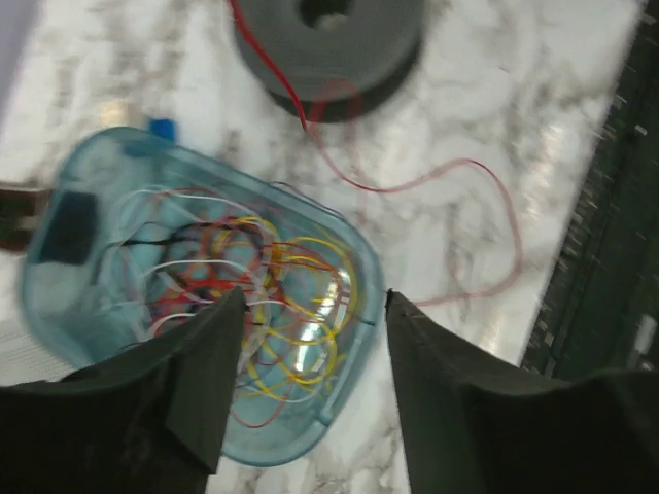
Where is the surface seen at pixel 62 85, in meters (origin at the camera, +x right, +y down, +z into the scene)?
(-0.356, -0.219, 0.525)

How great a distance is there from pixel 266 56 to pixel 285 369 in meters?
0.33

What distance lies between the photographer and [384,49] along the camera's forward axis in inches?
15.13

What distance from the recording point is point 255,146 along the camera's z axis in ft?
1.56

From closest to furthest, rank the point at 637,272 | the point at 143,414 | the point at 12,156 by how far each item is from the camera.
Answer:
the point at 143,414
the point at 637,272
the point at 12,156

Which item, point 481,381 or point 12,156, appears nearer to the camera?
point 481,381

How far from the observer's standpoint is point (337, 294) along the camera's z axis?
17.52 inches

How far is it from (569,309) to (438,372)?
0.40m

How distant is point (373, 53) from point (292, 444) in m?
0.38

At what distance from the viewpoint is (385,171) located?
0.45 m

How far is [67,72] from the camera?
1.721 feet

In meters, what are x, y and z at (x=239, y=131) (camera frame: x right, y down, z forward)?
(-0.110, -0.144, 0.479)

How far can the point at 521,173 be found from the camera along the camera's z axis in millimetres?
422

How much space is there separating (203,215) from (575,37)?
450 millimetres

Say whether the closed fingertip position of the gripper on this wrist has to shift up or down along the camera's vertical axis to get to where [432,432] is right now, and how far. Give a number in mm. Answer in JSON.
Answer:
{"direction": "down", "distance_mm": 19}

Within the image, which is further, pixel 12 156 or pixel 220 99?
pixel 12 156

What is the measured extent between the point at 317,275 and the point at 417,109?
0.21 meters

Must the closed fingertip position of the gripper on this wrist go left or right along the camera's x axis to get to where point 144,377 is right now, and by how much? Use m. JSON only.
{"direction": "left", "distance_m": 0.028}

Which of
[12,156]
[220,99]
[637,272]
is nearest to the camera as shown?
[637,272]

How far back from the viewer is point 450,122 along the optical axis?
1.433 feet

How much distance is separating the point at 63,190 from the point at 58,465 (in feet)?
1.50

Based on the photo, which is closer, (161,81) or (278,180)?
(278,180)

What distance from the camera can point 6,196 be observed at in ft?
1.36

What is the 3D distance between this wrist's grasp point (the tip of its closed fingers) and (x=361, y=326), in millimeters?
222

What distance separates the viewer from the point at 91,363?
16.02 inches

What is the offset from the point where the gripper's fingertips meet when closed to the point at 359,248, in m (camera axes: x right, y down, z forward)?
(0.031, -0.022, 0.216)

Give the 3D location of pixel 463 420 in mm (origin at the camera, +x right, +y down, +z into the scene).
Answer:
(21, 27, 64)
